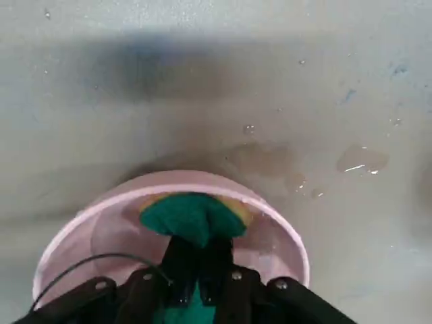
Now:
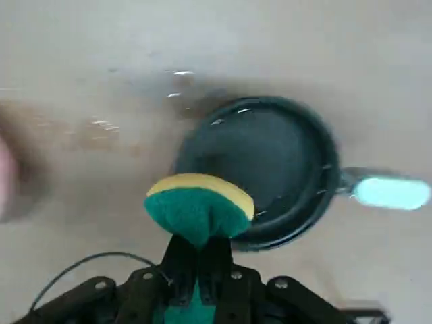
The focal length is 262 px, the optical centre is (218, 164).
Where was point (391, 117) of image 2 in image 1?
out of view
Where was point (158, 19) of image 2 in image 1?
out of view
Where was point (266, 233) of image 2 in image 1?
out of view
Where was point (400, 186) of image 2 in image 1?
out of view
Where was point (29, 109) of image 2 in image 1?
[264, 153]
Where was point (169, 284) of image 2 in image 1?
on the gripper
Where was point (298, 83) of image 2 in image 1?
out of view
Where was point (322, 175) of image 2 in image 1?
out of view
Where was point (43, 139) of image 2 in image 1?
[277, 189]
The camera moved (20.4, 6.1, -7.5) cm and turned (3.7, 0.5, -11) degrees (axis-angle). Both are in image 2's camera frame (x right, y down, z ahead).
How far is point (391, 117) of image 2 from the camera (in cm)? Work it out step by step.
Match in image 1: out of view, so can't triangulate
Depth ≈ 27.0 cm
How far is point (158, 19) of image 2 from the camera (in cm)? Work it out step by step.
Match in image 1: out of view, so can't triangulate
Depth ≈ 22.2 cm
